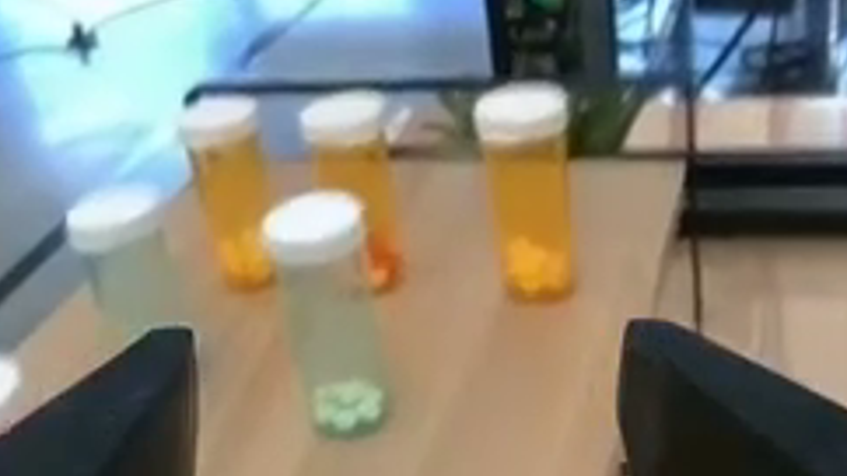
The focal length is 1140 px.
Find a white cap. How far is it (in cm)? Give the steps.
Pixel: (309, 232)
Edge pixels: (264, 229), (362, 229)
Apparent span = 362 - 264 = 98 px
True span ≈ 2.4 cm
Distance = focal length * true span / apparent span = 1140 * 2.4 / 98 = 27.9 cm
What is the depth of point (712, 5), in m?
2.858
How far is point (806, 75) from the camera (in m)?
2.523
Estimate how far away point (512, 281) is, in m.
0.347
